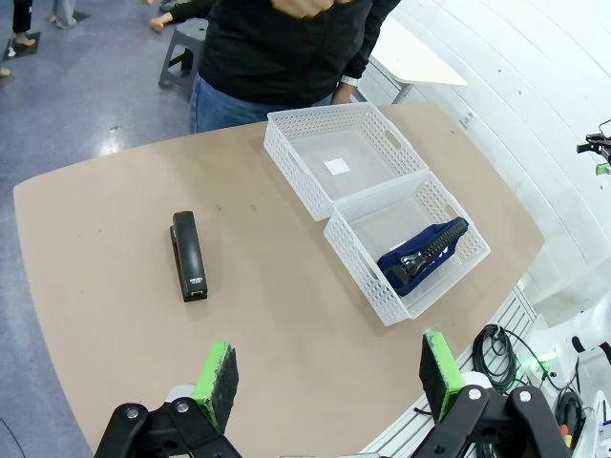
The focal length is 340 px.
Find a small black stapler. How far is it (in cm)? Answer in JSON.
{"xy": [183, 233], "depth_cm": 42.8}
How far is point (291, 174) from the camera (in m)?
0.59
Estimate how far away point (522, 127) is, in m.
1.73
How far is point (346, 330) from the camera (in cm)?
51.1
